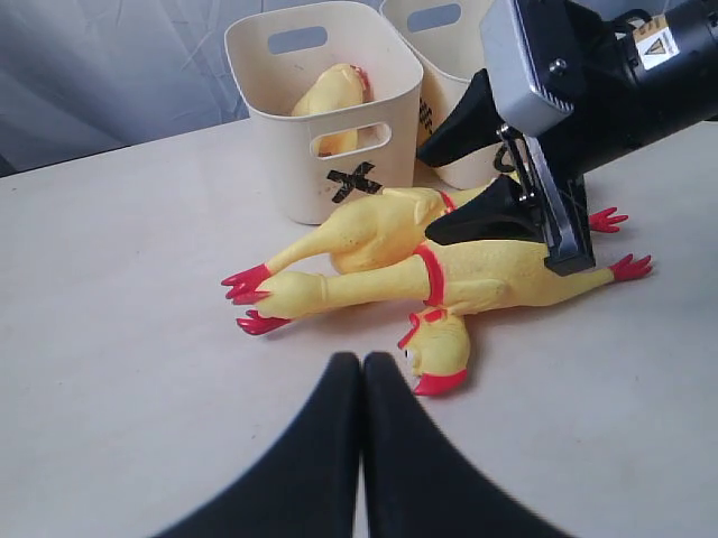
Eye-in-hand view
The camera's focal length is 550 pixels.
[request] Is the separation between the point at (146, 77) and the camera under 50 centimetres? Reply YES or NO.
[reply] NO
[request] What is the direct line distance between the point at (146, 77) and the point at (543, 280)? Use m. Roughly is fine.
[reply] ~0.68 metres
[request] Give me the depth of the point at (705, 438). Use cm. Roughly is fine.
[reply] About 41 centimetres.
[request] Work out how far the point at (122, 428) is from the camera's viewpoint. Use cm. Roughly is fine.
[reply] Its depth is about 45 centimetres.
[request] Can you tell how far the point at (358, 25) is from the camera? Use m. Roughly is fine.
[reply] That's 0.67 metres.
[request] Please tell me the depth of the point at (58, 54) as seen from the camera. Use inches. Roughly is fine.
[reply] Depth: 32 inches.
